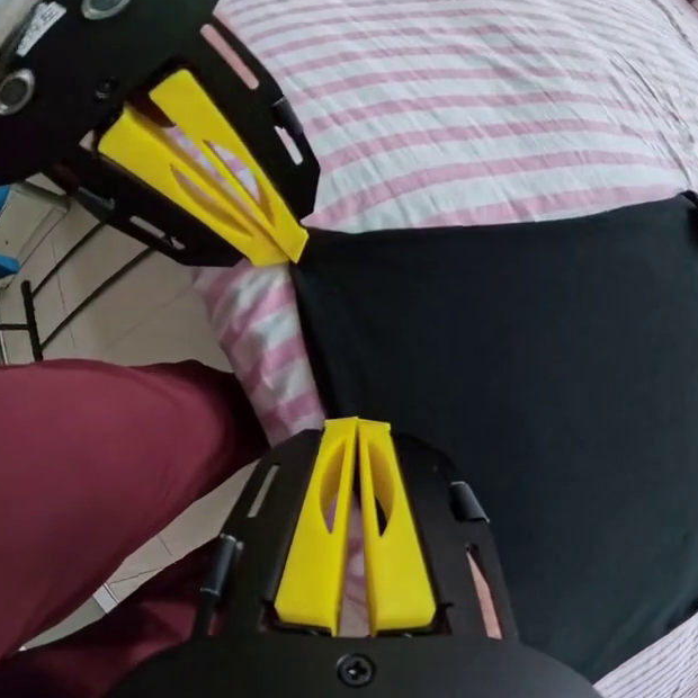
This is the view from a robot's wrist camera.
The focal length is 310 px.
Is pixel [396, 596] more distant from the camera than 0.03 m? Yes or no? yes
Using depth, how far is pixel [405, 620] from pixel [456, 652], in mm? 14
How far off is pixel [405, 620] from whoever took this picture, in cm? 4.6
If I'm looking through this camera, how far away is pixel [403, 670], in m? 0.032
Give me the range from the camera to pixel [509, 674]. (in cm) 2.9
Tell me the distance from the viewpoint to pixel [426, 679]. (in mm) 31
